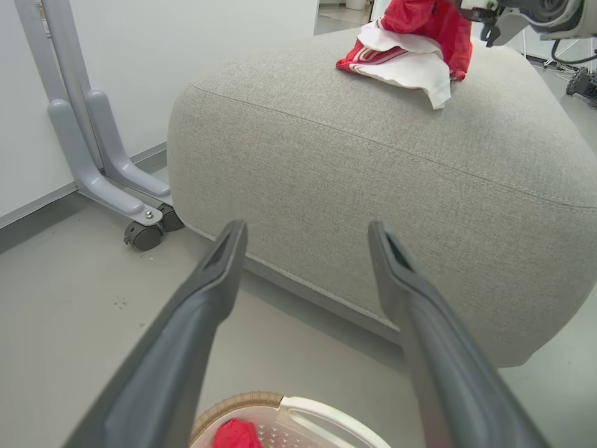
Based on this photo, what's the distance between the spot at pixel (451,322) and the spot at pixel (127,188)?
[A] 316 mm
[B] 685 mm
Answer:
[B]
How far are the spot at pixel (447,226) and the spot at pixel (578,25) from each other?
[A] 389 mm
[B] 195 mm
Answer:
[B]
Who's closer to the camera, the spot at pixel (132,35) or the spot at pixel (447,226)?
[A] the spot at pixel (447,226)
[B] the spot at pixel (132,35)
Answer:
[A]
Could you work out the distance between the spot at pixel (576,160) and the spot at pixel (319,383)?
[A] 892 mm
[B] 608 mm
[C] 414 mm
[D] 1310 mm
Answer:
[C]
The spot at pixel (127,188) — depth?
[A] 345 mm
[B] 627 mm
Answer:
[B]
